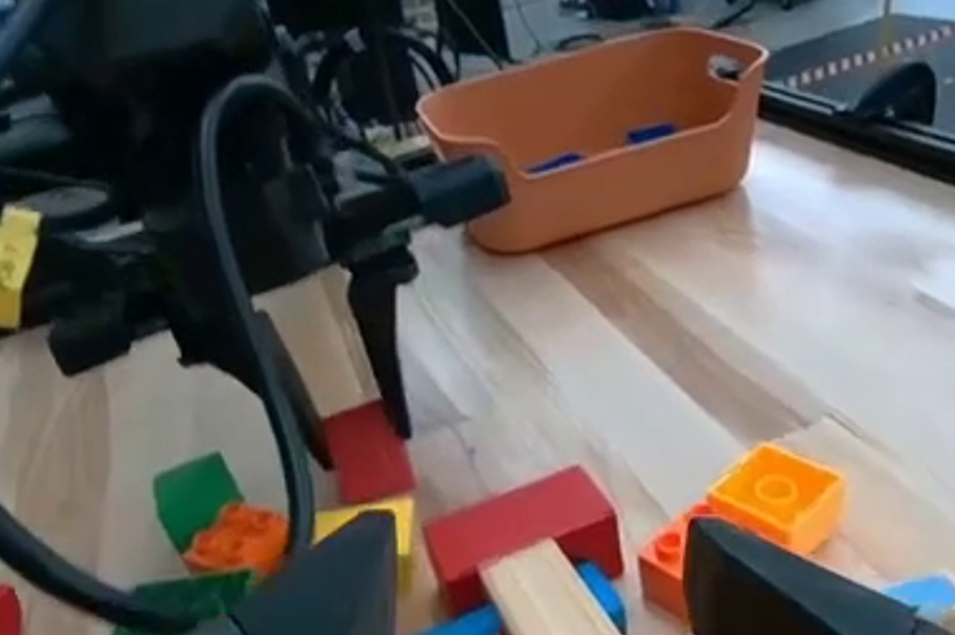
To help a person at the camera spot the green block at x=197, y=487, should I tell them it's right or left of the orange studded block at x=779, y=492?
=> left
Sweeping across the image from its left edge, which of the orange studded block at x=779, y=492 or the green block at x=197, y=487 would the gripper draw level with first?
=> the green block
